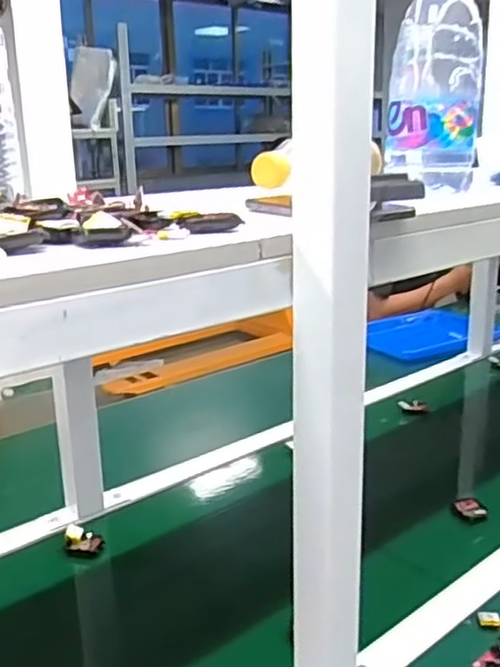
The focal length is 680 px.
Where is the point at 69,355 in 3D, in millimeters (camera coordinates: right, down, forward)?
(-105, 13, 391)

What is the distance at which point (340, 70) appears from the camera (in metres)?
0.430

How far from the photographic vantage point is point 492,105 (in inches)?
51.02

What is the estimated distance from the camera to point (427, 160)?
2.372 ft

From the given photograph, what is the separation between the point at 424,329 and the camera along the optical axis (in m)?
1.655

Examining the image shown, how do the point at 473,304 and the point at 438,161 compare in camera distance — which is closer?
the point at 438,161

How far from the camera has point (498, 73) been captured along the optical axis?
1267 mm

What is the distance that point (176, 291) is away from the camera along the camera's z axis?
0.430 m

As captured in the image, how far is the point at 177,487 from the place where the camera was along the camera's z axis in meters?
0.956

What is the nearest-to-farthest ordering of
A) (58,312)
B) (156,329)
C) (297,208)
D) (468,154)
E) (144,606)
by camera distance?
(58,312), (156,329), (297,208), (468,154), (144,606)

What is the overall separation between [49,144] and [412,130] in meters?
0.405

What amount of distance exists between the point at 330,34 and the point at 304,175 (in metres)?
0.091

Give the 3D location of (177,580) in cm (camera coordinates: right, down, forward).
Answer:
(-10.2, 34.7, 95.0)

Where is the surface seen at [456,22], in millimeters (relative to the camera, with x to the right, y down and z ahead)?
(213, -322, 705)

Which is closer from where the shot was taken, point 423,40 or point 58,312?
point 58,312

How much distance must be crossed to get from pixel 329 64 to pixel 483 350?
41.32 inches

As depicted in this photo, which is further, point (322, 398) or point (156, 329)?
point (322, 398)

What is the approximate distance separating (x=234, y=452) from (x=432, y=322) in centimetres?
85.3

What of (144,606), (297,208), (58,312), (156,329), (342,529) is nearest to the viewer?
(58,312)

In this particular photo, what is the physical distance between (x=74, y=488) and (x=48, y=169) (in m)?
0.397

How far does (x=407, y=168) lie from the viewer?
703 millimetres

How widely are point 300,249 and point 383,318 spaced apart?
1333mm

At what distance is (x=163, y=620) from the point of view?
3.097 feet
